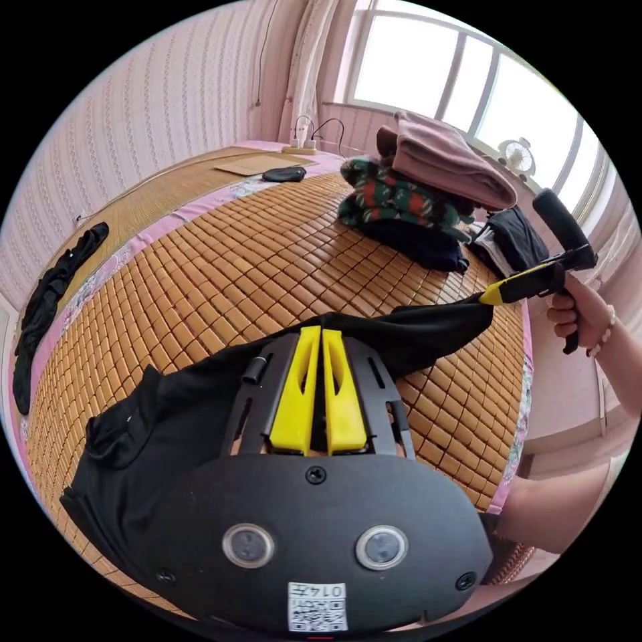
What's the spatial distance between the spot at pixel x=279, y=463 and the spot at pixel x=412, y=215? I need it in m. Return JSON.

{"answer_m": 0.603}

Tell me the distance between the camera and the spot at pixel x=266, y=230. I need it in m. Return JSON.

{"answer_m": 0.496}

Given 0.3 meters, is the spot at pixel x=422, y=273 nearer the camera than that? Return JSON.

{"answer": false}

